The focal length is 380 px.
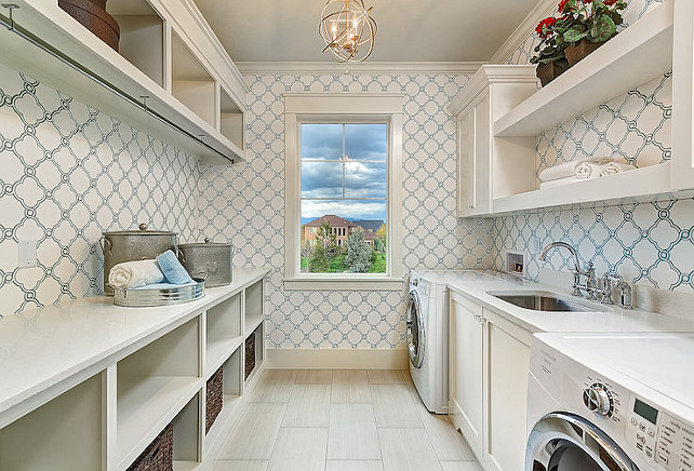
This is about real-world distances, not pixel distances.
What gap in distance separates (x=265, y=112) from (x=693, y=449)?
3.42 meters

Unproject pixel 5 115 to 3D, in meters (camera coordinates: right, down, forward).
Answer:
(-1.27, -0.45, 1.43)

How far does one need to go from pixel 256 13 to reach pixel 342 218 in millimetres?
1757

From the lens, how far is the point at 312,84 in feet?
11.3

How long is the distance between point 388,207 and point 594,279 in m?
1.88

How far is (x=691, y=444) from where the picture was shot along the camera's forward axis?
2.17 feet

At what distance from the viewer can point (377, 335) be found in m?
3.46

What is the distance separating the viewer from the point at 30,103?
1531mm

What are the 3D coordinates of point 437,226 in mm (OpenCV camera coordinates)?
(806, -82, 3432)

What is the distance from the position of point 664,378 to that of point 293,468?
1.76 metres

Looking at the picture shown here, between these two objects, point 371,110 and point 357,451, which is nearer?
point 357,451

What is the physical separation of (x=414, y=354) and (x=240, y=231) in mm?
1828

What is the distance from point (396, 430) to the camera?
2.39 meters

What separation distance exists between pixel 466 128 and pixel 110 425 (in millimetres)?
2956

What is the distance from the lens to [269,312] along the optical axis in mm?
3469

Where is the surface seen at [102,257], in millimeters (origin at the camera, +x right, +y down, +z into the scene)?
(-1252, 113, 1965)

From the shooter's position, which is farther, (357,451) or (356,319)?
(356,319)

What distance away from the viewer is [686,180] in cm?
110

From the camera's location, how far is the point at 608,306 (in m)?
1.75

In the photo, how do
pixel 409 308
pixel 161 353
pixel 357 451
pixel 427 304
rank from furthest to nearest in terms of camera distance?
1. pixel 409 308
2. pixel 427 304
3. pixel 357 451
4. pixel 161 353

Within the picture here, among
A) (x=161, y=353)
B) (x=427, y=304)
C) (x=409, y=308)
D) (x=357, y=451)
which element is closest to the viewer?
(x=161, y=353)

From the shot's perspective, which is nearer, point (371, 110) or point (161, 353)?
point (161, 353)

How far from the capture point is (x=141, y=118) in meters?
2.10
